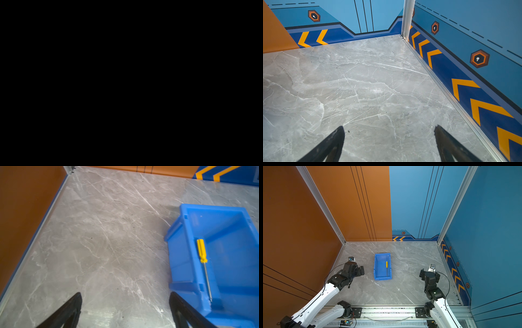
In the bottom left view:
Question: State the lateral offset of the bin at pixel (x=182, y=252) with respect to the gripper tips. Tell me briefly.
Answer: 13.2 centimeters right, approximately.

Question: Report the distance the screwdriver at pixel (x=202, y=251) lies ahead of the fingertips along the gripper's heading. Tell me briefly.
Answer: Approximately 17.4 centimeters.

Question: What is the remaining forward travel for the fingers to reach the bin at pixel (x=182, y=252)? Tell me briefly.
Answer: About 12.0 centimeters.

Question: Left or right: where is the screwdriver at pixel (x=202, y=251) relative to the jaws? Tell me briefly.
Answer: Right, as far as I can tell.

